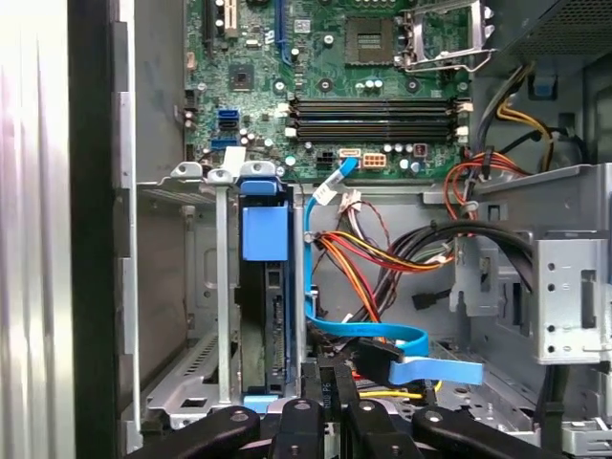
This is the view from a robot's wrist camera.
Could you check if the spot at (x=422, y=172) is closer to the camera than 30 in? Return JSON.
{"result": true}
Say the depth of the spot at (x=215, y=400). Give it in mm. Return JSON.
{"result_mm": 194}
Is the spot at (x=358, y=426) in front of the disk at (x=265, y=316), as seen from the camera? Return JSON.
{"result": true}
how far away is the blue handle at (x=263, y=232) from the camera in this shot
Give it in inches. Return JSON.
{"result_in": 7.2}
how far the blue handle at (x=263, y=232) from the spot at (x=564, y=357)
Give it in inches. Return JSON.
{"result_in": 6.2}
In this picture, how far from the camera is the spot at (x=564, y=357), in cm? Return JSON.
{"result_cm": 18.1}
